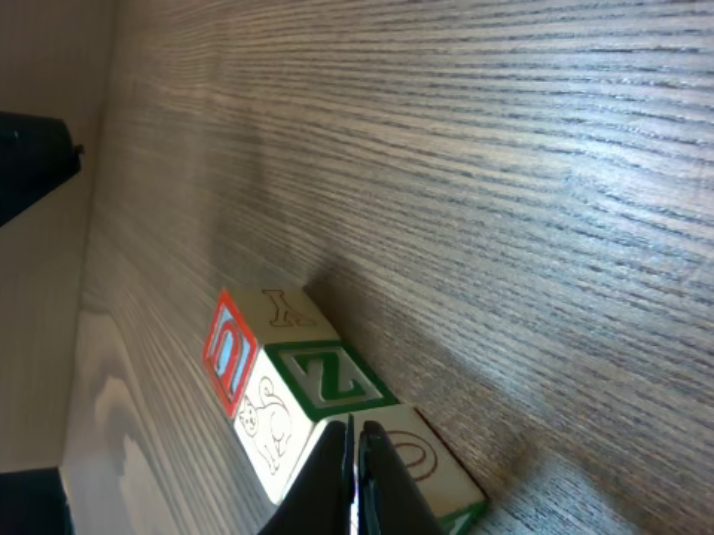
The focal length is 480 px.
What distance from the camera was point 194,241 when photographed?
25.1 cm

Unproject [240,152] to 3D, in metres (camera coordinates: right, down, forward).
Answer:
(-0.052, -0.051, 0.213)

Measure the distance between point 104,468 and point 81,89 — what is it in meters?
0.325

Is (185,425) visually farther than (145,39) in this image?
No

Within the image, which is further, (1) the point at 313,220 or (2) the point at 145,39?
(2) the point at 145,39

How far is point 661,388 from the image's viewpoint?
0.272 ft

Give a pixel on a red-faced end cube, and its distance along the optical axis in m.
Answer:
(226, 352), 0.147 m

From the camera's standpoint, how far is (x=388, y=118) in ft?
0.458

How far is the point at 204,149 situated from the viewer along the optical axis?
9.69 inches

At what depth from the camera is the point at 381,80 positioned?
0.143m

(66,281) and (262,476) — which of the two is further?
(66,281)

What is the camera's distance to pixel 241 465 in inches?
7.89

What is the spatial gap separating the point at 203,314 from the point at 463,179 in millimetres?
163

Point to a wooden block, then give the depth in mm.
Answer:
[427,461], 112 mm

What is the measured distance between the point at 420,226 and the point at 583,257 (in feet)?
0.146

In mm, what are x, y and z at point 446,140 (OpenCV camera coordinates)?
(23, -32, 122)

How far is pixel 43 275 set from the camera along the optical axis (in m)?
0.454

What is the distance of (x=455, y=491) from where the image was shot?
0.107 metres
